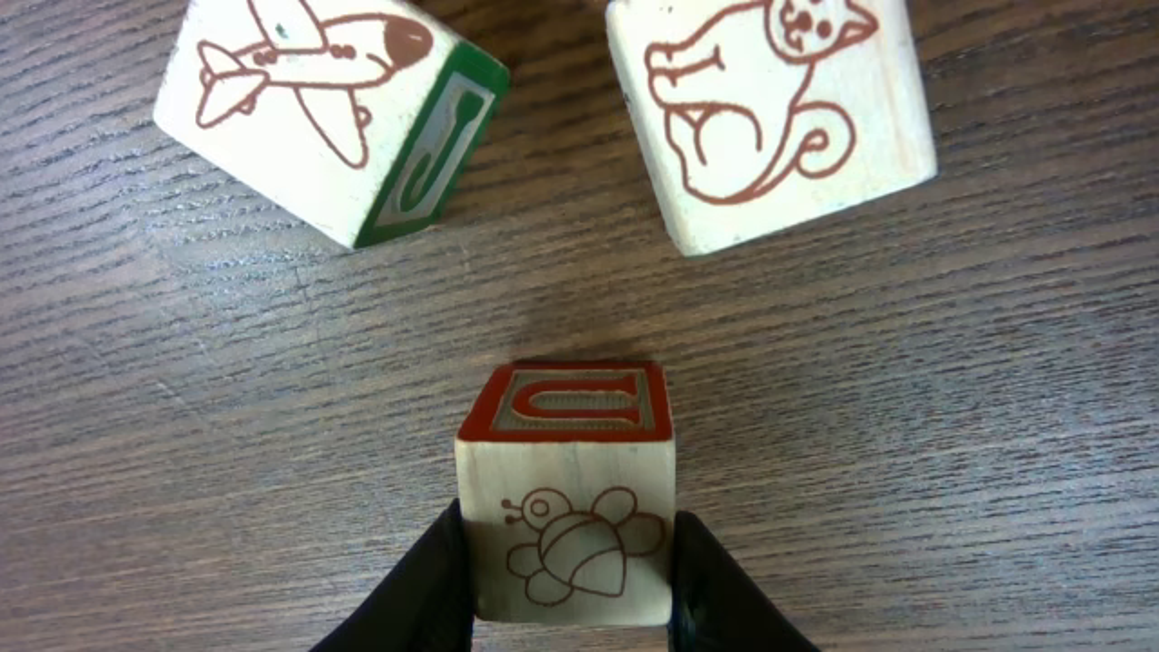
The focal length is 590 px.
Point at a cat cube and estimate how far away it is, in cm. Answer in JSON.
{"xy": [770, 84], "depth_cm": 6.4}
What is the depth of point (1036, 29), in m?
0.09
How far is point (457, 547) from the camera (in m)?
0.08
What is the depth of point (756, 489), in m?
0.11
